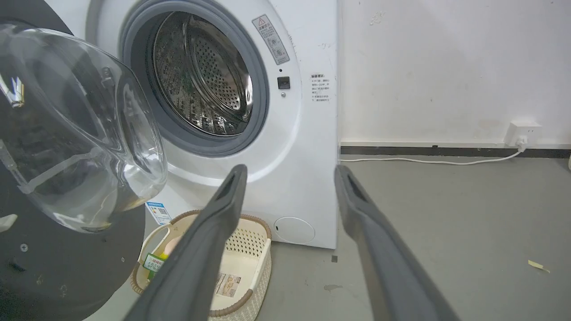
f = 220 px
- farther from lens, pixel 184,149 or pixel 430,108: Pixel 430,108
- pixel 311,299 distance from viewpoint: 21 inches
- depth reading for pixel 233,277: 23 inches
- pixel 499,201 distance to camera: 27 inches
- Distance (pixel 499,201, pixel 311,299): 27 inches
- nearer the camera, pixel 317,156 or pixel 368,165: Pixel 317,156
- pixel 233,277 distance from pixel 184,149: 14 inches
